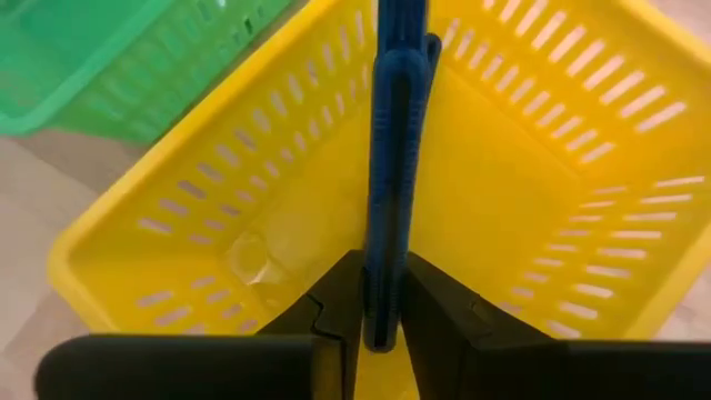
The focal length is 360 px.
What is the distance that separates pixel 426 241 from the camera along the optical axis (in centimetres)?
13.7

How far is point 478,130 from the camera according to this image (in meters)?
0.143

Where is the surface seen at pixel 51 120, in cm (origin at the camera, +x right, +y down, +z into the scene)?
(-7.7, -2.1, 9.1)

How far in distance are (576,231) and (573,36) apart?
65mm

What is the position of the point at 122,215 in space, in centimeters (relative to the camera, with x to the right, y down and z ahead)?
(-5.7, 0.3, 8.9)

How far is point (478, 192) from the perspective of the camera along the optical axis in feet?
0.459

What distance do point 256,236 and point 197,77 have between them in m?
0.064

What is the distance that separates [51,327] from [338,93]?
5.59 inches

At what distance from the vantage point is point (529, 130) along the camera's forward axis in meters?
0.141

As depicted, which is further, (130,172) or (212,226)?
(212,226)

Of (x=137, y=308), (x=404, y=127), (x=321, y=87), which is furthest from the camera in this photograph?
(x=321, y=87)

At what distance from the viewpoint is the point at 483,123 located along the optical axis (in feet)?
0.472

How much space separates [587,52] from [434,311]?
0.317 ft

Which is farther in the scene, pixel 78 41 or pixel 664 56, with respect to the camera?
pixel 78 41

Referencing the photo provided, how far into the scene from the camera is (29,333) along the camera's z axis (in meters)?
0.138

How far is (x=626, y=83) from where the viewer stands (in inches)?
4.24

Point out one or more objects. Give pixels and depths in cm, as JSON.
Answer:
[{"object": "slim blue toothbrush", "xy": [391, 167], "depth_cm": 7.6}]

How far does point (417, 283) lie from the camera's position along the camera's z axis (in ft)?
0.270
